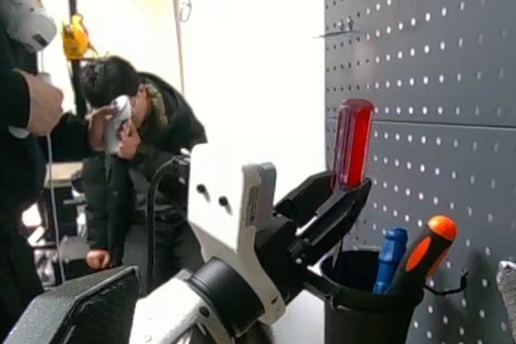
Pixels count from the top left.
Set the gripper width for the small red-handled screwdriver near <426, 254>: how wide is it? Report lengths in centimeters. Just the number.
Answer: 2.4
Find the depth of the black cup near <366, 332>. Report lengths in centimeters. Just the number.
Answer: 39.5
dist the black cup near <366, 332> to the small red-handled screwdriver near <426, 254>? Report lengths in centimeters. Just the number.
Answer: 7.4
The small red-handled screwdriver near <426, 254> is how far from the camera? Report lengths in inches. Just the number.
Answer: 15.0
